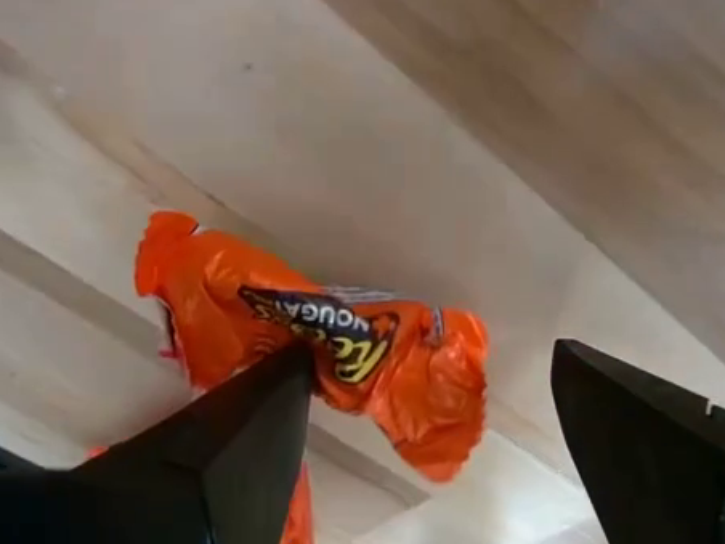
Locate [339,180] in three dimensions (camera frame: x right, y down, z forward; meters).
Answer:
(-0.004, -0.018, 0.101)

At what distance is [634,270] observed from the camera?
0.329 feet

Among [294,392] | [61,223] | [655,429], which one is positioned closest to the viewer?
[655,429]

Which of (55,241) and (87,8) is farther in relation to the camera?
(55,241)

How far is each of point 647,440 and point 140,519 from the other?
65 mm

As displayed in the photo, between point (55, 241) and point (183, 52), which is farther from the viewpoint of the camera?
point (55, 241)

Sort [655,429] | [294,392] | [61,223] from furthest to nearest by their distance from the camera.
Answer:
[61,223], [294,392], [655,429]

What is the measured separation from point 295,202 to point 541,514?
11.7 centimetres

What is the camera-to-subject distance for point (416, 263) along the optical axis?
10.9 centimetres

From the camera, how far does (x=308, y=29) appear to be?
8.6 cm

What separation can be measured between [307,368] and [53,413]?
11.1cm

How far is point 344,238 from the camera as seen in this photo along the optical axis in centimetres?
10.8

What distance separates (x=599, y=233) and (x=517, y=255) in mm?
16

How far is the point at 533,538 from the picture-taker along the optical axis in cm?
15.7

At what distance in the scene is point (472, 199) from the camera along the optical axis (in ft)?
0.323

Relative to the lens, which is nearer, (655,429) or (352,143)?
(655,429)

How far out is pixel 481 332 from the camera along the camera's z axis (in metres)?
0.100

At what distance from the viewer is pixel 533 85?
85mm

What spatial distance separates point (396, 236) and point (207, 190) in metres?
0.040

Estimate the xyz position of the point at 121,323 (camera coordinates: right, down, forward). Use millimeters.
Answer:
(-61, 13, 135)

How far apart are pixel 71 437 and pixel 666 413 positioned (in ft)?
0.561

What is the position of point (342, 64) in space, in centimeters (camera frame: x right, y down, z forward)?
(-0.3, -3.5, 8.9)

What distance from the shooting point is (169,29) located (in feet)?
0.298
